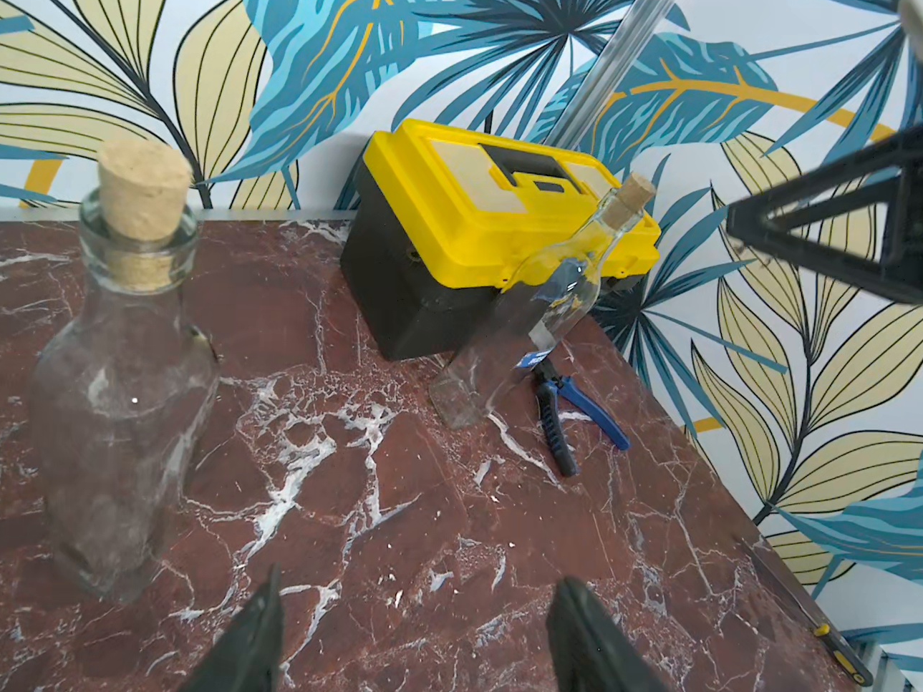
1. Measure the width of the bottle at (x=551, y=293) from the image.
64 mm
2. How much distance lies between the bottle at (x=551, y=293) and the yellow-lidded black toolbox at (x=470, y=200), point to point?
103 mm
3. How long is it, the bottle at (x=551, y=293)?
273 mm
